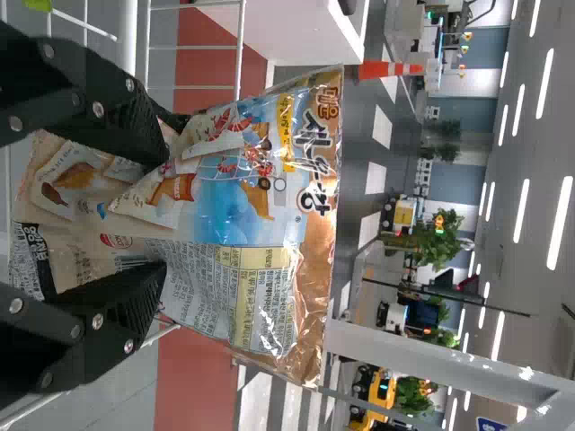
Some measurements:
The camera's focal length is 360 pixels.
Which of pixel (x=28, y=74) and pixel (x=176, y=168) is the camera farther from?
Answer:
pixel (x=176, y=168)
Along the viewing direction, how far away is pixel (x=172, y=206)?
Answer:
15.1 cm
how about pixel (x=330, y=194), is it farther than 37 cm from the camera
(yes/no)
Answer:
no
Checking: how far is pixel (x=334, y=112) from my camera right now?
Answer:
16.9 cm
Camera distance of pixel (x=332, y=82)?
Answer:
16.8 cm
